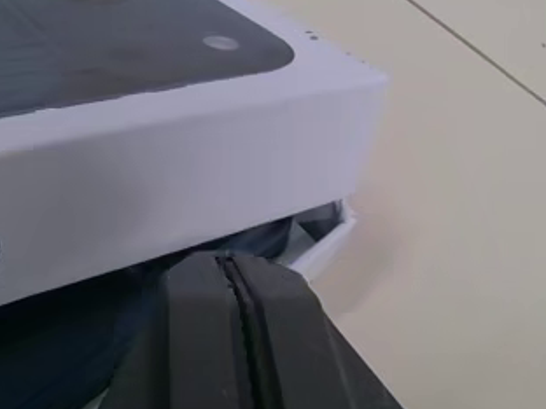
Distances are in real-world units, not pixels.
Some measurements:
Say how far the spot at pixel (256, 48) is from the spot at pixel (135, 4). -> Going straight from the spot at pixel (256, 48) to the spot at pixel (135, 4) covers 30 millimetres.
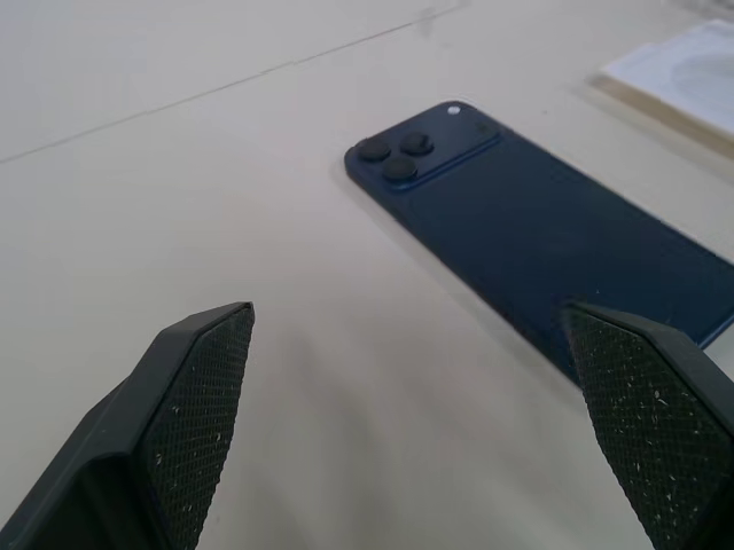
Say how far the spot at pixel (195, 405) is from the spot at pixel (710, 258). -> Going straight from the spot at pixel (195, 405) to the spot at pixel (710, 258) covers 179 millimetres.
